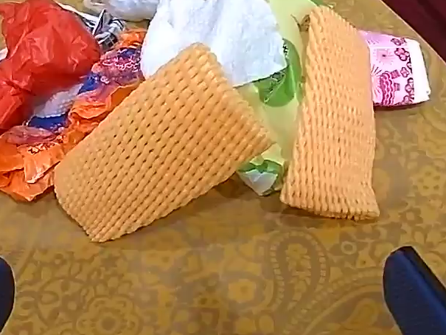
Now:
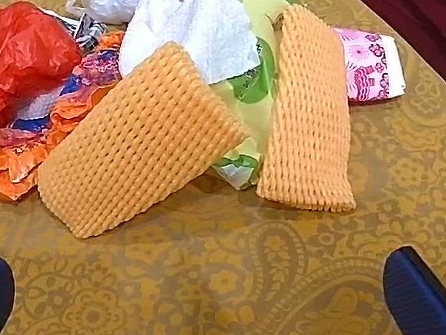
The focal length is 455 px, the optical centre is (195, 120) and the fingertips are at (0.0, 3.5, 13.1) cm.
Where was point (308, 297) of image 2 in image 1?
[329, 308]
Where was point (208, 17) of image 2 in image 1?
[234, 17]
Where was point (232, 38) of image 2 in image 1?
[258, 40]
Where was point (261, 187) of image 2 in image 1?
[284, 194]
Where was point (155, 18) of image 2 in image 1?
[178, 17]
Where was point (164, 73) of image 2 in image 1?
[190, 75]
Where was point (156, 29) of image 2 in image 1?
[179, 28]
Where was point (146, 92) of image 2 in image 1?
[171, 94]
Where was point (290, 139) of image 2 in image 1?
[316, 145]
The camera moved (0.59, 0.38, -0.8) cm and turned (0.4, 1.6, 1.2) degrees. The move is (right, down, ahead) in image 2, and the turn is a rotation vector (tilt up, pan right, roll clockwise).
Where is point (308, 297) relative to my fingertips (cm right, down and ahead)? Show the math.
Match in image 1: (329, 308)
Lens distortion: too large to triangulate
Depth by eye ≈ 23.7 cm
Right of the camera ≈ 6.4 cm
Down from the camera ≈ 10.0 cm
From the fingertips = (right, down, depth) − fingertips = (6.4, 10.0, 23.7) − (0.0, 3.5, 13.1) = (6.4, 6.5, 10.6) cm
If I closed now, would that point be between the fingertips? no
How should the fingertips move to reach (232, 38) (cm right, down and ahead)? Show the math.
Match in image 1: (258, 40)
Lens distortion: too large to triangulate
Depth by eye ≈ 27.8 cm
Right of the camera = (x − centre x) × depth ÷ focal length = (232 − 195) × 27.8 ÷ 455 = 2.3 cm
Down from the camera = (y − centre y) × depth ÷ focal length = (38 − 120) × 27.8 ÷ 455 = -5.0 cm
From the fingertips = (right, down, depth) − fingertips = (2.3, -5.0, 27.8) − (0.0, 3.5, 13.1) = (2.3, -8.5, 14.7) cm
If I closed now, would that point be between the fingertips? no
